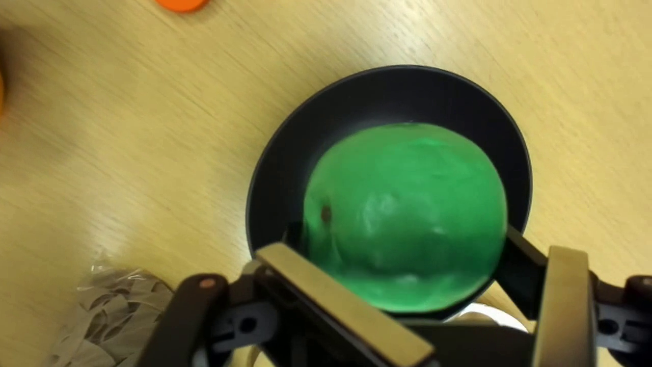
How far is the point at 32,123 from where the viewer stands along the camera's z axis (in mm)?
231

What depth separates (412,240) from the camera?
0.12m

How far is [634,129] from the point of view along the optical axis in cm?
29.8

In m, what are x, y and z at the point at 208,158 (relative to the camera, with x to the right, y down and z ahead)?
(-0.081, -0.019, 0.254)

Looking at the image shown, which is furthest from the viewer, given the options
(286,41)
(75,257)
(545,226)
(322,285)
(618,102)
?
(545,226)

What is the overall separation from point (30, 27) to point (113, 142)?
7.5 centimetres

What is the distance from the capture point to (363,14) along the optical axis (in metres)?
0.24

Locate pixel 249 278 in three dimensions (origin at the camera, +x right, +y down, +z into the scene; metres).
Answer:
(-0.024, 0.029, 0.115)

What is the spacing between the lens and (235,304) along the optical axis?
0.345 ft

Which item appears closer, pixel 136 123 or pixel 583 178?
pixel 136 123

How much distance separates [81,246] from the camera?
26.1 centimetres

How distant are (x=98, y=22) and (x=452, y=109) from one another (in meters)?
0.21

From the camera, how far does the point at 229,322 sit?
0.10 metres

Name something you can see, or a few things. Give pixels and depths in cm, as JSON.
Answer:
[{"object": "green ball", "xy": [402, 203], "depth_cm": 12.0}]

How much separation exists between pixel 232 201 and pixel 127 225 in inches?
2.91

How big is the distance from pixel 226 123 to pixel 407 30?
0.13 metres

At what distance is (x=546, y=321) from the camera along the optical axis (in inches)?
3.21

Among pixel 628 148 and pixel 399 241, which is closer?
pixel 399 241
